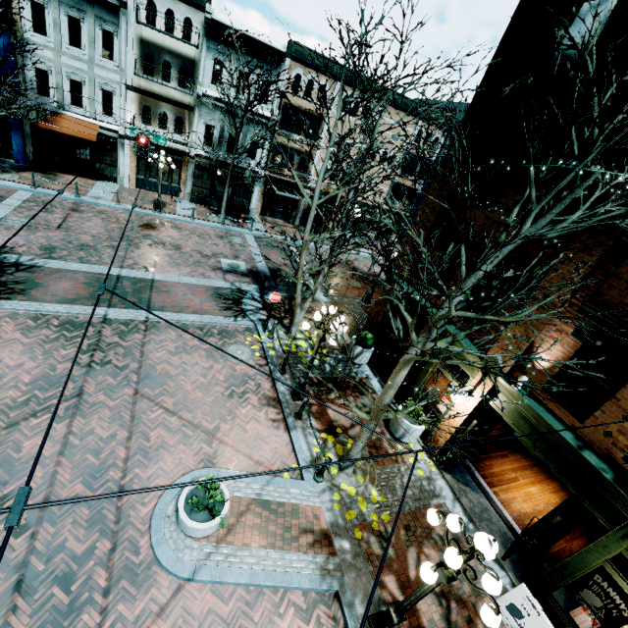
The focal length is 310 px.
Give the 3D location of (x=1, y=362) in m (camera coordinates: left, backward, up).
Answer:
(8.41, -8.45, -1.31)

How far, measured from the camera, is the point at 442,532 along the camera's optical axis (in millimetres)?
8242

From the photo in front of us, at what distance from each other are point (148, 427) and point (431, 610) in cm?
777

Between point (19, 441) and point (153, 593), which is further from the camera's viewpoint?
point (19, 441)

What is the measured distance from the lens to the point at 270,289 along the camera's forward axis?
54.3 ft

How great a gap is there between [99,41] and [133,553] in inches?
1012

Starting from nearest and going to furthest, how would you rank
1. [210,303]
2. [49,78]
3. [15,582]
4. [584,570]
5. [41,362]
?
[15,582]
[584,570]
[41,362]
[210,303]
[49,78]

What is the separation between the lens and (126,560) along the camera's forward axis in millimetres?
5918

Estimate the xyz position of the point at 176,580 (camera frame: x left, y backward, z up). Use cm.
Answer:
(259, -591, -501)

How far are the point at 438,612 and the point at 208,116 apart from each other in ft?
88.1

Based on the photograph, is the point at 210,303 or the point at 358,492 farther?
the point at 210,303

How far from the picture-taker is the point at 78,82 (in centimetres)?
1894

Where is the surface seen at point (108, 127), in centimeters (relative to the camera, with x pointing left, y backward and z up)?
(1323, -2020, 1203)

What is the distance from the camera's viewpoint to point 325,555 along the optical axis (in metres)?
6.91

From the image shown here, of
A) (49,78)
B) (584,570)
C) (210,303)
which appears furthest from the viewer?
(49,78)

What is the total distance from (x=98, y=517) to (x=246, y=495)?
2.97 m

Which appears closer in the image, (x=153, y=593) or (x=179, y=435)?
(x=153, y=593)

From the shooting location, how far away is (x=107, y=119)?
2028 centimetres

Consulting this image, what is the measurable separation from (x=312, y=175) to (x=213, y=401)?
22.2 meters

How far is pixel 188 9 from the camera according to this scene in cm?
1866

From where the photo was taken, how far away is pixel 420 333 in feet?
21.6

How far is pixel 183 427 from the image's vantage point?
8547mm

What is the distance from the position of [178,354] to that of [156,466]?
4026 mm
